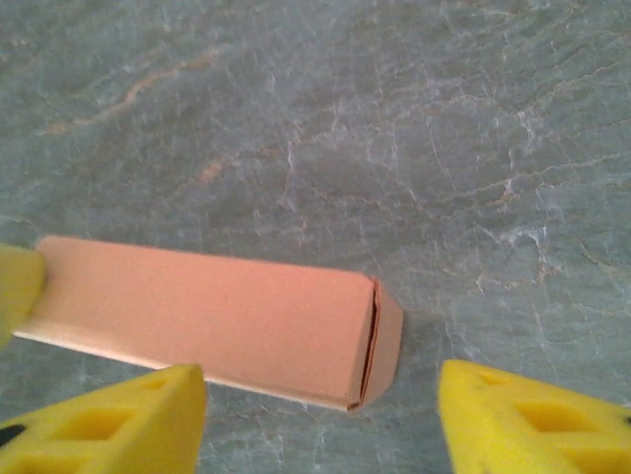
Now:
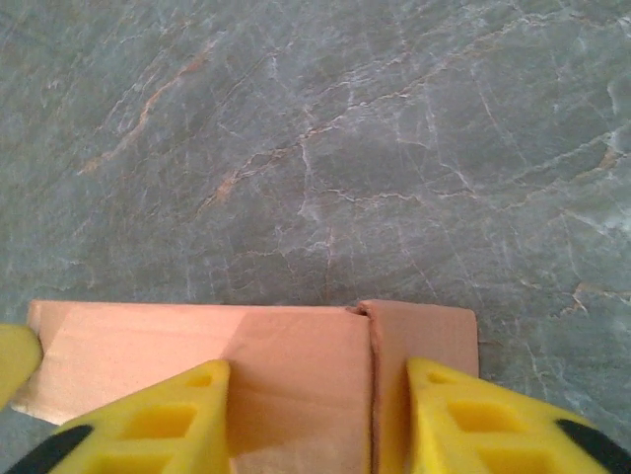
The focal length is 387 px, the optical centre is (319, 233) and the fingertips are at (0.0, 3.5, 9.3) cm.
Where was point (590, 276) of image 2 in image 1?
[487, 269]
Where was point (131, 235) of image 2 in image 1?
[97, 201]
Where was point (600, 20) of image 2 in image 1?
[508, 110]
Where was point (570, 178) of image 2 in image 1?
[481, 204]
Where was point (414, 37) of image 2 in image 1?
[389, 89]
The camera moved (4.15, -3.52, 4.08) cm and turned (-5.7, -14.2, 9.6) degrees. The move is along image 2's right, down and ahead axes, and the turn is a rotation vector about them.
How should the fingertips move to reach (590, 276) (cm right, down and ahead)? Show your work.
Same point in image 1: (487, 269)
Lens distortion: small
Without the rotation = (487, 269) rotated by (5.7, 14.2, -9.6) degrees = (618, 191)
Disparity in y = 191 - 276 = -85 px
Pixels from centre = 191 - 233 = -42 px
Depth = (focal length * move down - pixels from centre * move ahead) / disparity = (387 * (-3.52) - (-42) * 4.08) / (-85) = (-1362.24 - (-171.36)) / (-85) = -1190.88 / (-85) = 14.0 cm
Right of the camera = (x - centre x) * depth / focal length = (590 - 319) * 14.0 / 387 = 9.8 cm
Down from the camera = (y - centre y) * depth / focal length = (276 - 233) * 14.0 / 387 = 1.6 cm
From the fingertips = (right, down, depth) - fingertips = (9.8, 1.6, 14.0) - (0.0, 3.5, 9.3) = (9.8, -1.9, 4.7) cm
Between the fingers? no
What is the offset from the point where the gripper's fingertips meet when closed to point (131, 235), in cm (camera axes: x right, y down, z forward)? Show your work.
Same point in image 1: (97, 201)
Lens distortion: small
Without the rotation = (97, 201) rotated by (5.7, 14.2, -9.6) degrees = (204, 194)
Disparity in x = 204 - 131 = 73 px
Pixels from centre = 204 - 319 = -115 px
Depth = (focal length * move right - pixels from centre * move ahead) / disparity = (387 * 4.15 - (-115) * 4.08) / 73 = (1606.05 - (-469.2)) / 73 = 2075.25 / 73 = 28.4 cm
Right of the camera ≈ -14.0 cm
Down from the camera ≈ 0.1 cm
From the fingertips = (right, down, depth) - fingertips = (-14.0, 0.1, 28.4) - (0.0, 3.5, 9.3) = (-14.0, -3.4, 19.1) cm
Between the fingers? no
